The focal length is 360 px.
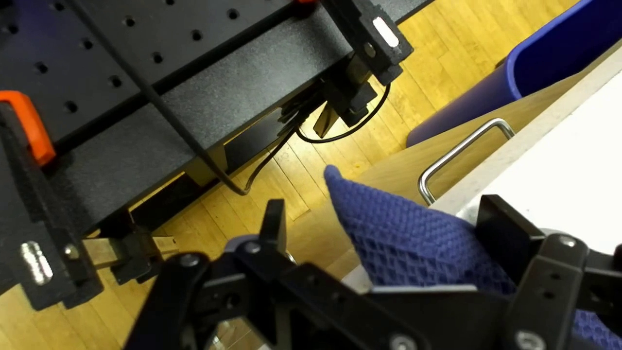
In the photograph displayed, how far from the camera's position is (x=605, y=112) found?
0.632 ft

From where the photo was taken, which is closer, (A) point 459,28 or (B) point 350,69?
(B) point 350,69

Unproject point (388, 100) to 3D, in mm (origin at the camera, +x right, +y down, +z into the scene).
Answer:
(234, -232, 1111)

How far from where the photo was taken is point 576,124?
0.188 m

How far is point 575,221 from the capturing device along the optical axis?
17.8cm

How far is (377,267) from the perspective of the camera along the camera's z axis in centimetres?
14.1

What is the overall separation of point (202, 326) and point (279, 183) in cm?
91.8

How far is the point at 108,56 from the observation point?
0.632 feet

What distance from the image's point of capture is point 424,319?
0.282ft

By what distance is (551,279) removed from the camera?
9.0cm

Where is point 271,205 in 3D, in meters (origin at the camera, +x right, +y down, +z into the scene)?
(-0.018, 0.013, 0.149)

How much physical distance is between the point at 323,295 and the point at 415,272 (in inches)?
2.59

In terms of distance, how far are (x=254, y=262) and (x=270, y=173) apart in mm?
921

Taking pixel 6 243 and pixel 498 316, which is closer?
pixel 498 316

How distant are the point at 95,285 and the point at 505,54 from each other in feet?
4.595

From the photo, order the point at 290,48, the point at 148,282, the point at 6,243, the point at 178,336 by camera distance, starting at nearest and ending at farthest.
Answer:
the point at 178,336
the point at 6,243
the point at 290,48
the point at 148,282

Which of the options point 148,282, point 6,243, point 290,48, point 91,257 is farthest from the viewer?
point 148,282

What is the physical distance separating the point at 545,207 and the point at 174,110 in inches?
8.06

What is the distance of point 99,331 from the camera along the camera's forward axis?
0.896 m

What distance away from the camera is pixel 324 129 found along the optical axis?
0.404 m

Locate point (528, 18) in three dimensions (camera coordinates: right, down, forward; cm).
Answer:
(77.4, -56.2, 128.2)

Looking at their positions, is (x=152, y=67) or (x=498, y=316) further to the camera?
(x=152, y=67)

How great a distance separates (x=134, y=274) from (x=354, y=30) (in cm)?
20.8
